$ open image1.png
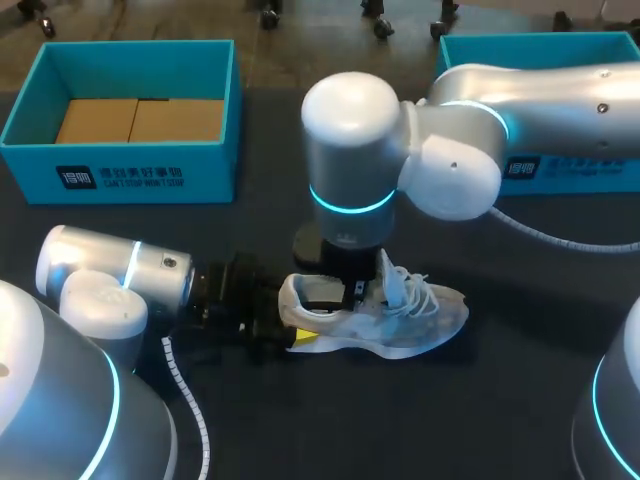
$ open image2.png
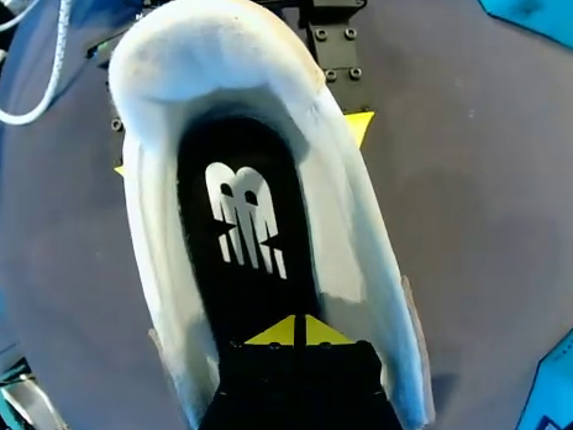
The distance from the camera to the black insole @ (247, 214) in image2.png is 110 millimetres.
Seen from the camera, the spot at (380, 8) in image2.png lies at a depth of 152 millimetres.
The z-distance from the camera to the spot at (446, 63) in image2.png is 153 millimetres.
